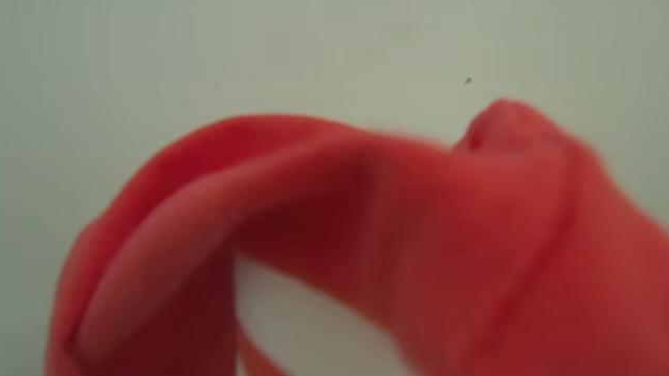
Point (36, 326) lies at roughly 0.426 metres from the camera.
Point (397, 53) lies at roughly 0.392 metres from the camera.
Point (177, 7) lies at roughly 0.342 metres from the camera.
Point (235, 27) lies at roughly 0.356 metres from the camera.
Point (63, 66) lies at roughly 0.342 metres from the camera.
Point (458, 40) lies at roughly 0.399 metres from the camera.
